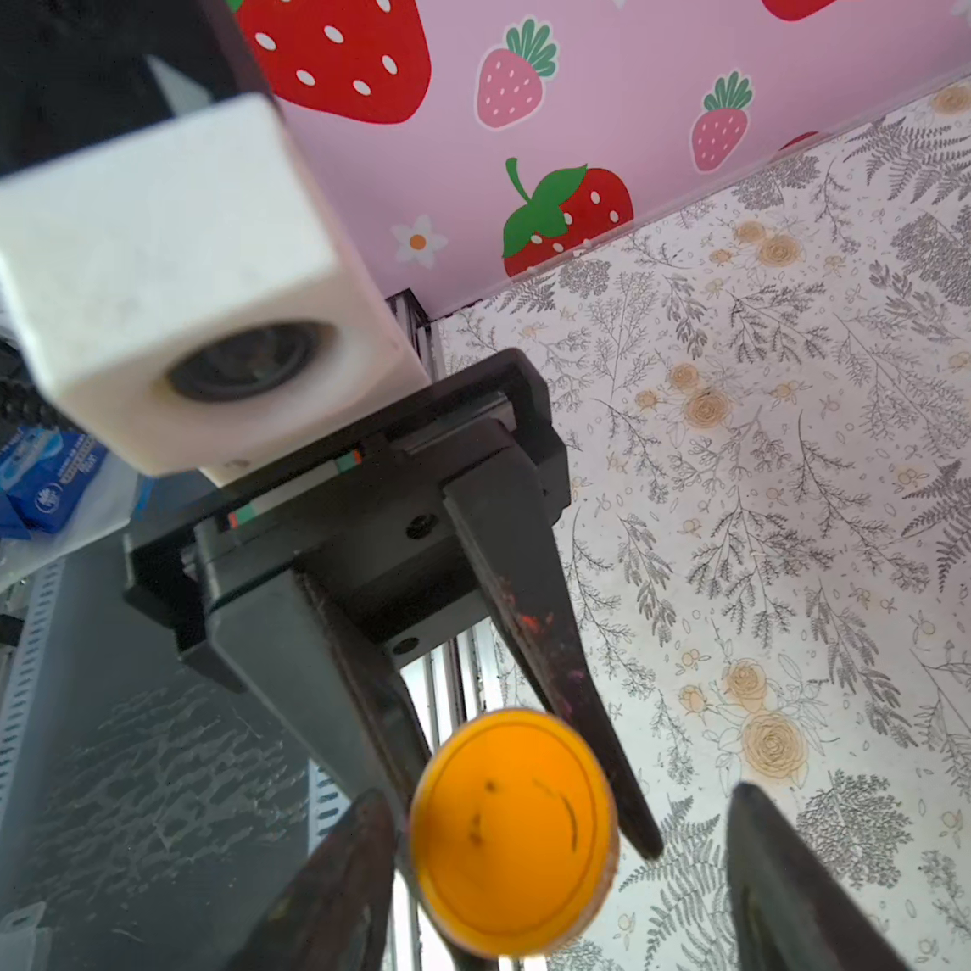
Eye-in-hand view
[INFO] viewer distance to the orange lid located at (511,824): 8.4 centimetres
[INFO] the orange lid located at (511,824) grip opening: 3.0 centimetres
